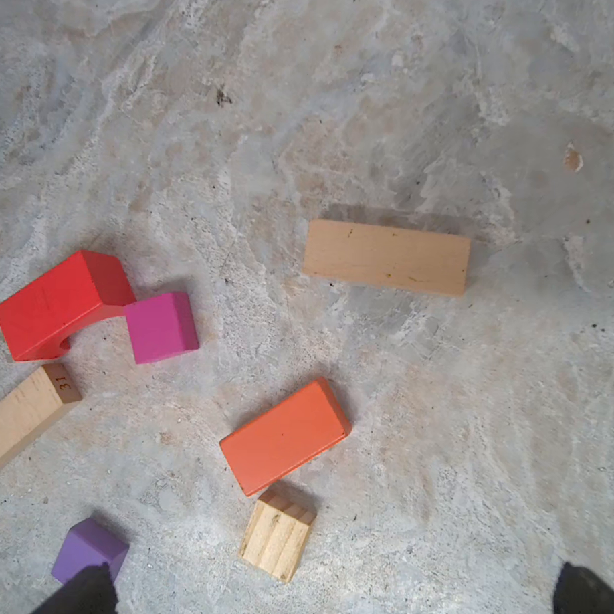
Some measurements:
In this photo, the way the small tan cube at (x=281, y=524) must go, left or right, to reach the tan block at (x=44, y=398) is left.
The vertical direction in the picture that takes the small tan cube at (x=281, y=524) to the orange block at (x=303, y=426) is up.
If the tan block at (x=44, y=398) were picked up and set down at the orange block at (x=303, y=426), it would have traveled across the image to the right.
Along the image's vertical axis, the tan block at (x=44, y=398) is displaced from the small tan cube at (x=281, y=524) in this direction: up.
